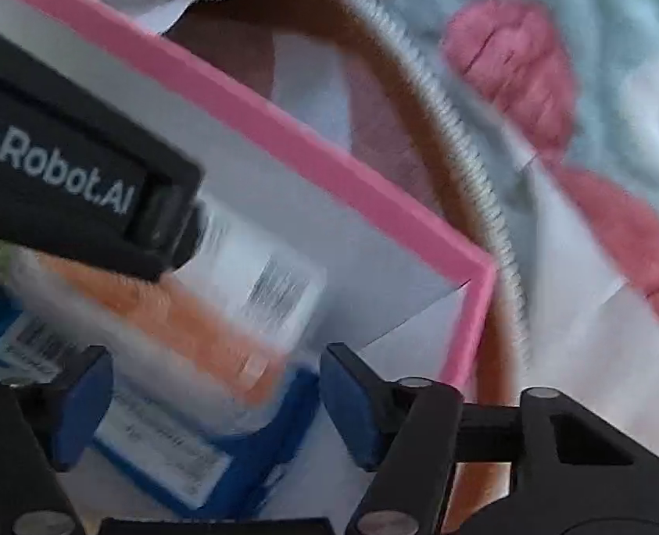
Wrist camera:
> How far away does the blue packet located at (190, 454) sit from the point where this was shot, in meters?
It's about 0.189 metres away.
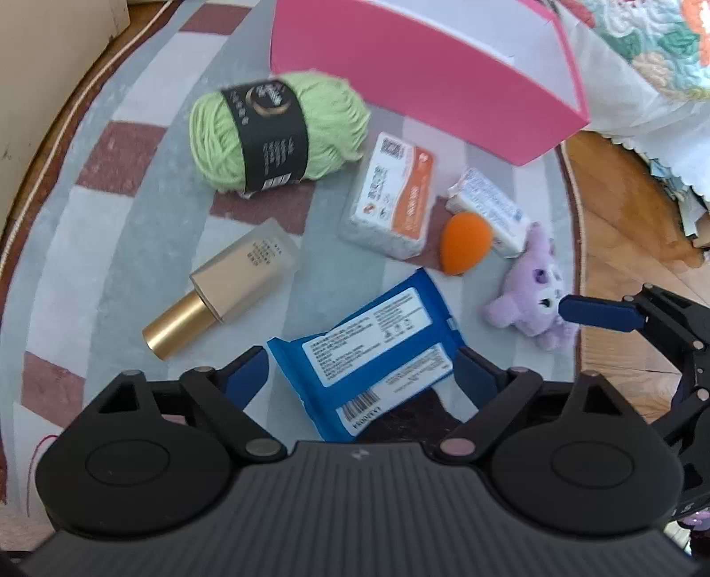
> How far away does the spot at pixel (278, 243) sit from the point where this was shot, in meters?
It's about 0.192 metres away.
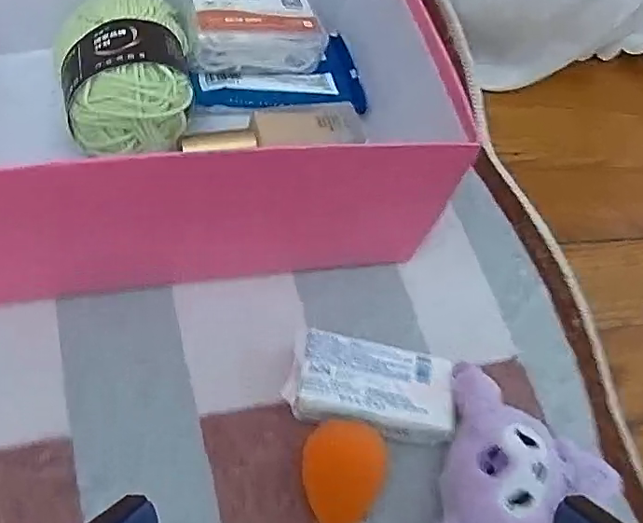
> How far away does the pink box located at (175, 215) sit from the point where this was shot, in meters?
It's about 0.316 metres away.
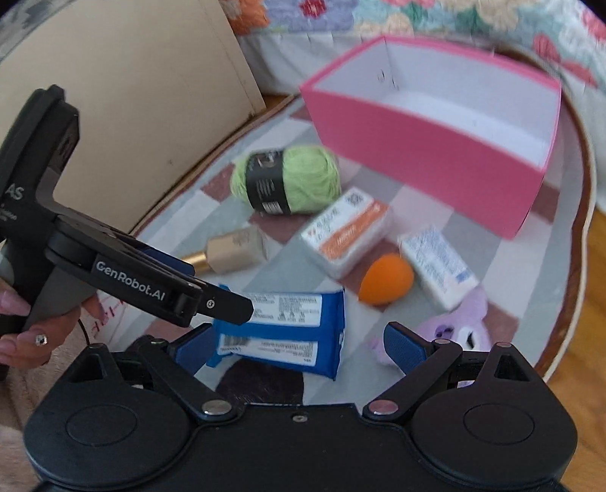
> How far away does the purple plush toy located at (455, 329) sit from the point where this was shot, in meters?
It's about 0.186 metres away.
